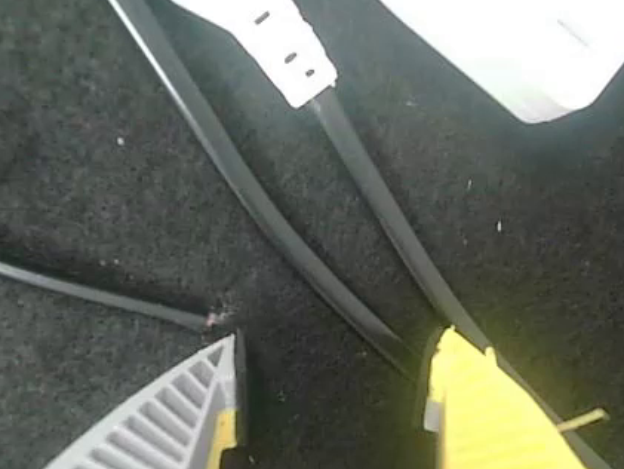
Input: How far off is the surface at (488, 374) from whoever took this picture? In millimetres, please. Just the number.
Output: 103
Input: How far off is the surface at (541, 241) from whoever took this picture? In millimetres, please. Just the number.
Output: 122
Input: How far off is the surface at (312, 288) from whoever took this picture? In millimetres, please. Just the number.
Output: 119
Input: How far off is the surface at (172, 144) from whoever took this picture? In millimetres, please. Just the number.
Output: 113
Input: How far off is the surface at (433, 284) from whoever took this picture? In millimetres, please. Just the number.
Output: 119
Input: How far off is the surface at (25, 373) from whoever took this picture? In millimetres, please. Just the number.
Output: 116
